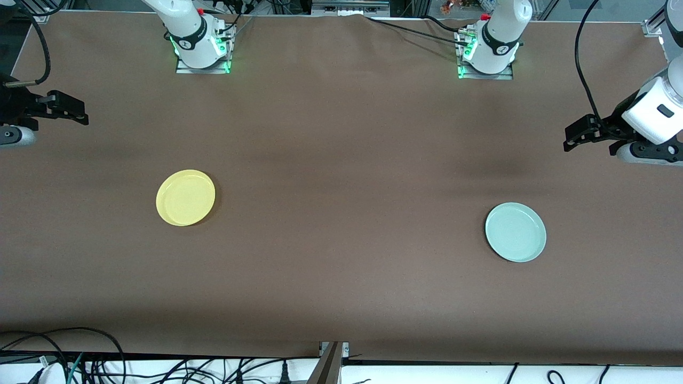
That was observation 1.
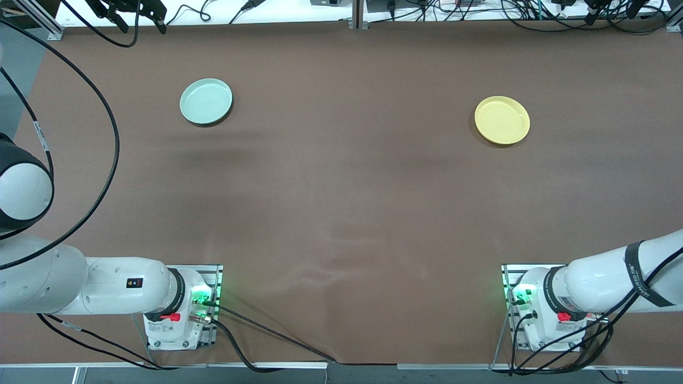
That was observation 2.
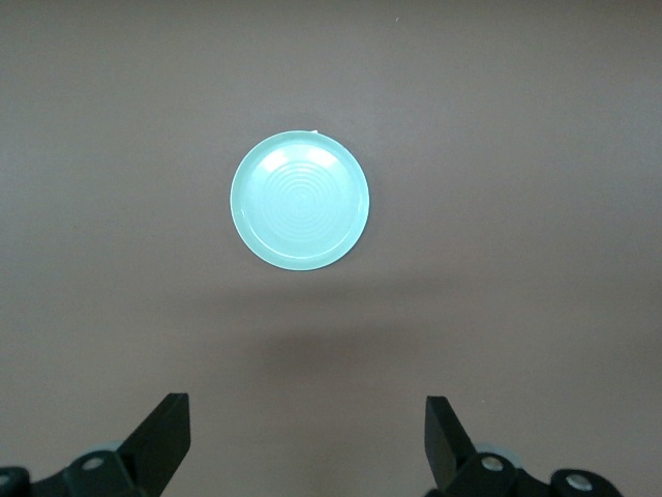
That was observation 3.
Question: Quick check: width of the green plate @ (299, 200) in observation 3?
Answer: About 0.186 m.

